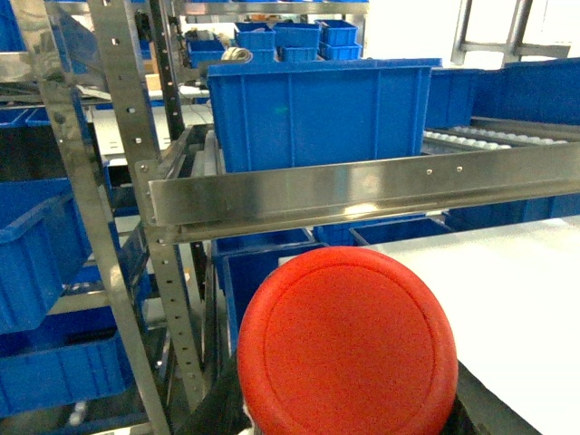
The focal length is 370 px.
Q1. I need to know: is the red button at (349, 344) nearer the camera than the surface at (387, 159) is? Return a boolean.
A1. True

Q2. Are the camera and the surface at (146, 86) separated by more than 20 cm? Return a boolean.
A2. True

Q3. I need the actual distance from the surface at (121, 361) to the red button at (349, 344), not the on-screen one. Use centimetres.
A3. 101.9 cm.

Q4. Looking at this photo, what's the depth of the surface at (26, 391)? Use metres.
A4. 0.885 m.

